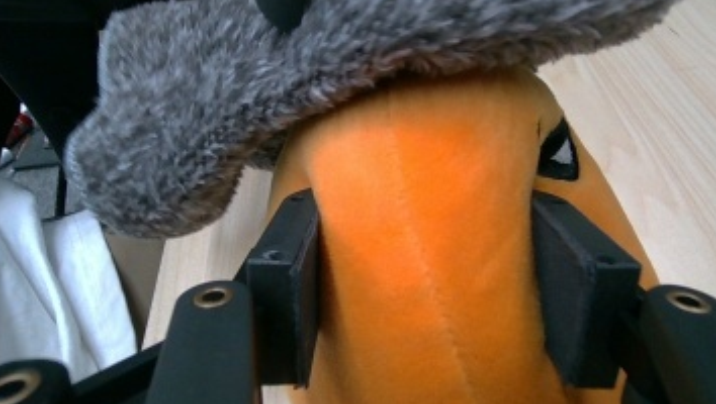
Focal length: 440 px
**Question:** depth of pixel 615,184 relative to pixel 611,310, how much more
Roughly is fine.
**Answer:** 159 mm

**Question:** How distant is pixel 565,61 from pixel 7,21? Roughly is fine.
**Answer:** 401 mm

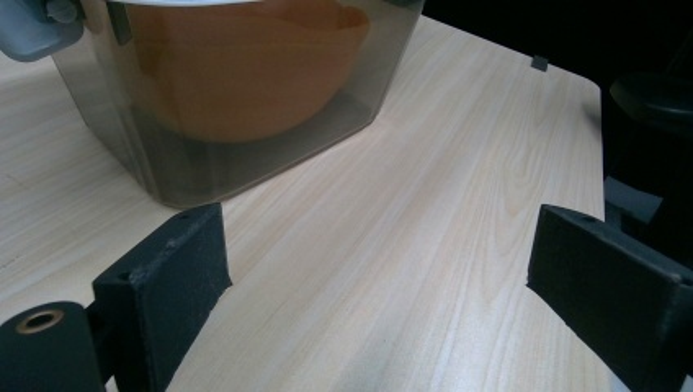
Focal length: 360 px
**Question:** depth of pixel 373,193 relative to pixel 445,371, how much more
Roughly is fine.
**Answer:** 77 mm

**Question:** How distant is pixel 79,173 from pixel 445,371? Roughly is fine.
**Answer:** 233 mm

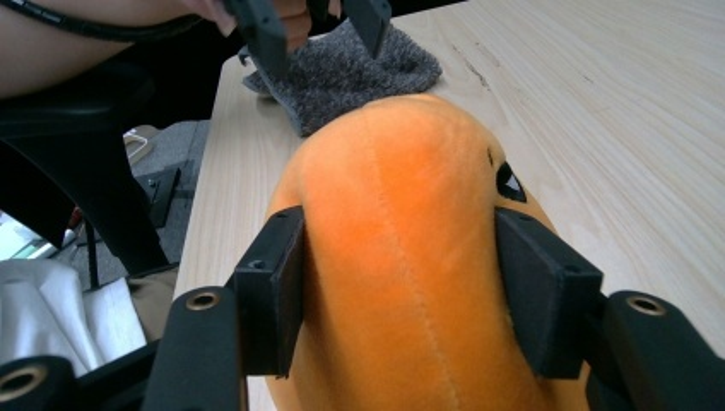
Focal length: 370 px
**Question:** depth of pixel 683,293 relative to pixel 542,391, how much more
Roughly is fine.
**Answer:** 108 mm

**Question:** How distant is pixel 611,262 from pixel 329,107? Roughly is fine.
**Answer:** 236 mm

